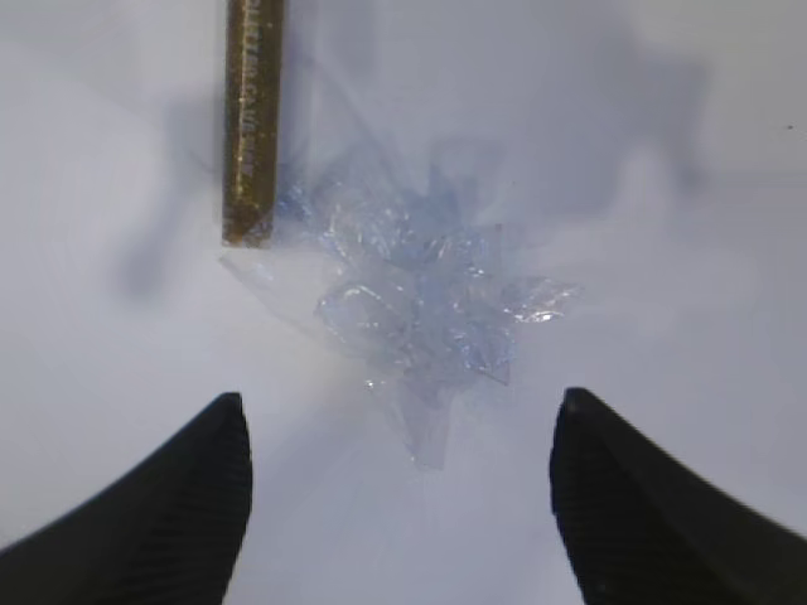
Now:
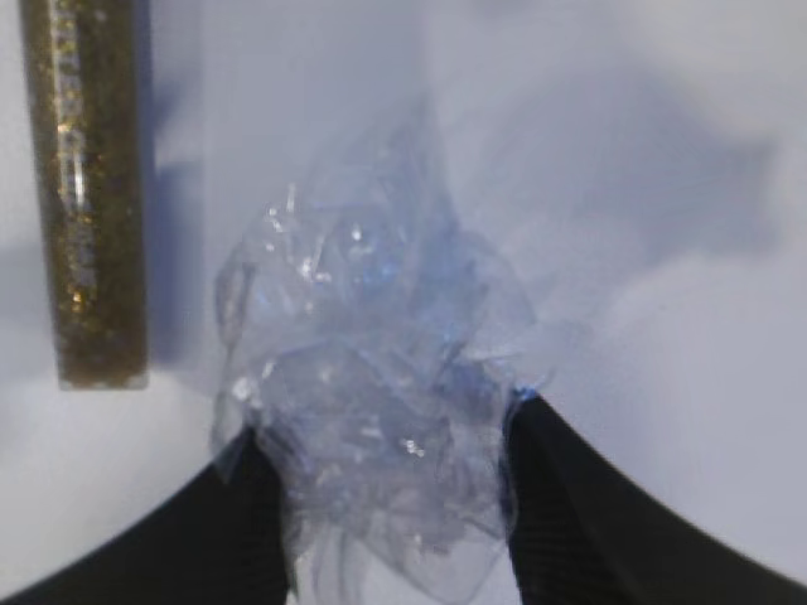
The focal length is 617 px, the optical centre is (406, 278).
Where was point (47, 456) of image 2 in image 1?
[203, 299]
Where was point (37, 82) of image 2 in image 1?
[232, 55]
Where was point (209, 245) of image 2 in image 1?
[312, 163]
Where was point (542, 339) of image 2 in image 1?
[525, 244]
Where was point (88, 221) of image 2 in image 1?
[252, 135]
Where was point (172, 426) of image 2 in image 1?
[280, 285]
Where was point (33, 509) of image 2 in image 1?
[190, 336]
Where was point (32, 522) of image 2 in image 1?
[188, 346]
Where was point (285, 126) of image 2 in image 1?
[361, 90]
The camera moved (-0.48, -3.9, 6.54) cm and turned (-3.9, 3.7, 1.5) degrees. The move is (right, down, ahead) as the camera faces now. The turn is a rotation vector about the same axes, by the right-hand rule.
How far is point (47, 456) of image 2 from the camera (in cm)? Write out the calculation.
Same point in image 1: (203, 299)
Lens distortion: small
Corrected for the turn = (203, 299) rotated by (3.9, -3.7, -1.5) degrees = (158, 263)
Shift in y = 263 - 456 = -193 px
Pixels from centre = 263 - 278 = -15 px
Depth = (focal length * move down - pixels from centre * move ahead) / shift = (617 * (-3.9) - (-15) * 6.54) / (-193) = (-2406.3 - (-98.1)) / (-193) = -2308.2 / (-193) = 12.0 cm
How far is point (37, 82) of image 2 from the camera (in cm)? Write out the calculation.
Same point in image 1: (232, 55)
Lens distortion: small
Corrected for the turn = (232, 55) rotated by (3.9, -3.7, -1.5) degrees = (176, 6)
Shift in x = 176 - 37 = 139 px
Pixels from centre = 176 - 406 = -230 px
Depth = (focal length * move right - pixels from centre * move ahead) / shift = (617 * (-0.48) - (-230) * 6.54) / 139 = (-296.16 - (-1504.2)) / 139 = 1208.04 / 139 = 8.7 cm
